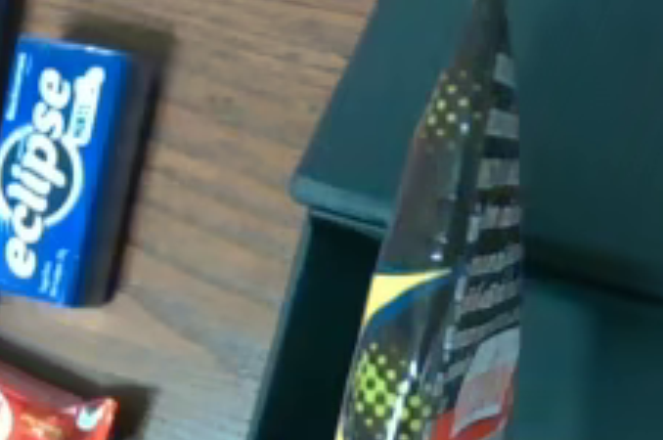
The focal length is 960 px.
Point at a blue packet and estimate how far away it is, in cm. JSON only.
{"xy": [60, 174], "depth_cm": 28.1}
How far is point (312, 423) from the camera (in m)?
0.217
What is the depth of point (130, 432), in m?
0.300
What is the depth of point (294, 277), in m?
0.201
